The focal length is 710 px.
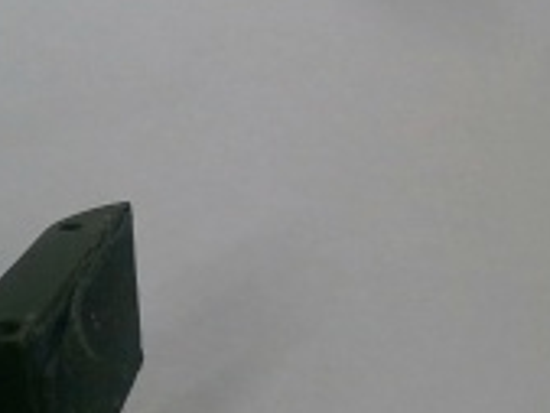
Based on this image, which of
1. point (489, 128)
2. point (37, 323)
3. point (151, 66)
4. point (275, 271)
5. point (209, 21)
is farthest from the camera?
point (489, 128)

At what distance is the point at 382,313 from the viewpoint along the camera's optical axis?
18.4 cm

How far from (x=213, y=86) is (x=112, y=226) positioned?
0.407 ft

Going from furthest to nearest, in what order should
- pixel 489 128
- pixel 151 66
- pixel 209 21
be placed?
pixel 489 128 → pixel 209 21 → pixel 151 66

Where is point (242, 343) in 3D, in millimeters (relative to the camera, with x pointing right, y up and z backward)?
(-7, -32, -163)

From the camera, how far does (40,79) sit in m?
0.19

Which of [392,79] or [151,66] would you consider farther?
[392,79]

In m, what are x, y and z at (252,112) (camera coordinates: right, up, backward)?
(-0.007, 0.028, -0.211)

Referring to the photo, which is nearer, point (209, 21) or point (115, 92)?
point (115, 92)

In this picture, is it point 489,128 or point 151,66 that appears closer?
point 151,66

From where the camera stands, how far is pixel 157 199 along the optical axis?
0.586 feet

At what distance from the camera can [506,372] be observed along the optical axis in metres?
0.19

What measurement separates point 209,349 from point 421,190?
0.304 feet

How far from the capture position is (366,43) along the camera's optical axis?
0.26m

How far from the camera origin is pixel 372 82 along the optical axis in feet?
0.80

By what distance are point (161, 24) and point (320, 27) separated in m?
0.06

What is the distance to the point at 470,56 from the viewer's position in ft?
0.91

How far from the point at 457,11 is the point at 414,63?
51mm

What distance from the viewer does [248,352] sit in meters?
0.16

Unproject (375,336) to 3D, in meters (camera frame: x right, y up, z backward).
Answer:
(0.026, -0.033, -0.178)

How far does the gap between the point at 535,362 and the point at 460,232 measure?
0.04 metres

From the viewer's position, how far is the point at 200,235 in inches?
6.95

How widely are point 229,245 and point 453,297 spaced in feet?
0.22
